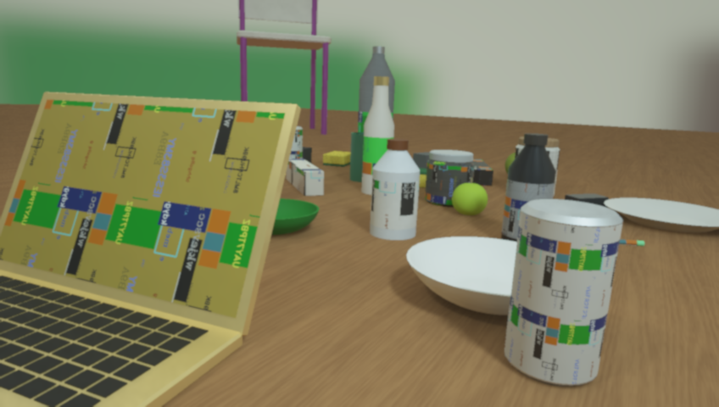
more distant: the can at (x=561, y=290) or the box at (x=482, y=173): The box
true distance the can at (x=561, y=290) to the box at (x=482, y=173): 81 cm
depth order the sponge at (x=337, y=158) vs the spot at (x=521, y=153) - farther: The sponge at (x=337, y=158)
